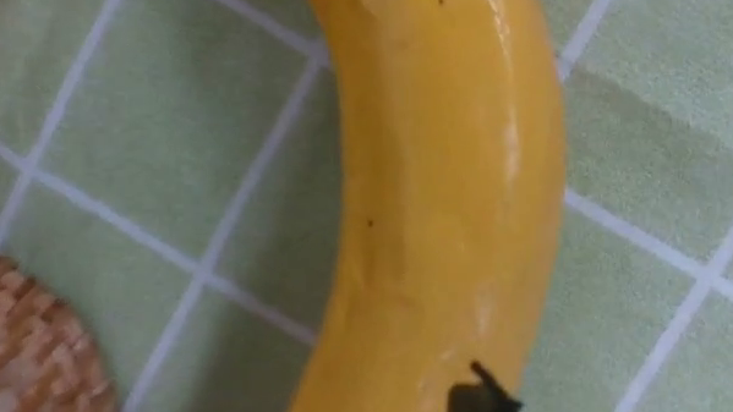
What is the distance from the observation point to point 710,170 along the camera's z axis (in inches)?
7.28

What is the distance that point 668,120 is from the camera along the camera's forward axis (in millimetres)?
186

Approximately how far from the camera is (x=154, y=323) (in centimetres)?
21.1

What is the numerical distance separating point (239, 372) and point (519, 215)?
7.2 centimetres

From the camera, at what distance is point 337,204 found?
200mm

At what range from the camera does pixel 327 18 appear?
0.166 m

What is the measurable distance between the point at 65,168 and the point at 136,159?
15 mm

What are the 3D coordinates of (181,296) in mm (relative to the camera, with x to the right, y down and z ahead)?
(-35, 17, 209)

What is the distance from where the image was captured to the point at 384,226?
6.47 inches

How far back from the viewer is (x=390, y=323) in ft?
0.540

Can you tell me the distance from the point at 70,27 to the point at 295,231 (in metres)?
0.058

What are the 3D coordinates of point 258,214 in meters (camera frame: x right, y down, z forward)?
(-0.020, 0.002, 0.204)

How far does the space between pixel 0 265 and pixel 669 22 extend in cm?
12.8

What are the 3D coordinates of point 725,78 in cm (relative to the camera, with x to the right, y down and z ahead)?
(5.9, -2.1, 18.3)

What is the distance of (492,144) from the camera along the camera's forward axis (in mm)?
159

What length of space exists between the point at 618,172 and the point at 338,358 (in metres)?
0.059

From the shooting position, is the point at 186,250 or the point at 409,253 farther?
the point at 186,250

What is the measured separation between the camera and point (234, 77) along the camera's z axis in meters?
0.203

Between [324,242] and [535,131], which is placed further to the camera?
[324,242]

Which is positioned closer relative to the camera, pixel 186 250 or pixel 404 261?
pixel 404 261
